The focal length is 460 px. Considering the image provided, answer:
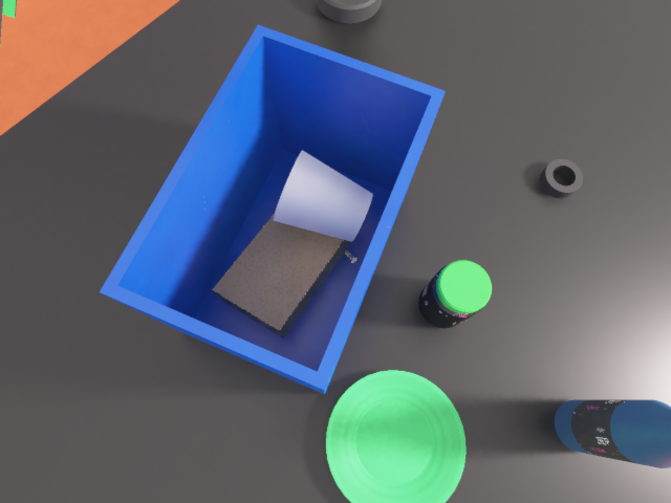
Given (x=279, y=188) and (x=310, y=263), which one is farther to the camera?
(x=279, y=188)

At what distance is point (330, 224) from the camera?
20.52 inches

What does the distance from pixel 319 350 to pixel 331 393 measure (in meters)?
0.054

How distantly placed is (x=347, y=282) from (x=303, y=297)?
0.089 m

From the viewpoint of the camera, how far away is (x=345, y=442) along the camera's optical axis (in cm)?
53.9

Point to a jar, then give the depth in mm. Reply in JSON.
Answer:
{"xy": [455, 293], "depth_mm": 497}

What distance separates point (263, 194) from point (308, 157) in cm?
14.3

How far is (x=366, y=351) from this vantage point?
0.582 m

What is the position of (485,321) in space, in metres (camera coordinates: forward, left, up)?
(0.597, -0.196, -0.091)

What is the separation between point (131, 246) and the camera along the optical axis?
1.274 ft

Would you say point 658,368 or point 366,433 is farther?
point 658,368

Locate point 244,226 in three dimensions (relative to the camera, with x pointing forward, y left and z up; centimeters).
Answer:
(62.7, 12.4, 3.4)

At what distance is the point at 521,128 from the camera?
689 millimetres

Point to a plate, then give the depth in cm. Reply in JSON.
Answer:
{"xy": [395, 441], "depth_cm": 54.6}

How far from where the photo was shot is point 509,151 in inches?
26.63

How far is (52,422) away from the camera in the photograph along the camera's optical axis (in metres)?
0.548

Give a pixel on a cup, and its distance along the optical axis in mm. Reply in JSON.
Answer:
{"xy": [322, 200], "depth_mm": 508}

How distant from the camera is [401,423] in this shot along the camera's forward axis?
552 millimetres

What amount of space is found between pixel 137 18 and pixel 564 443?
184.2cm
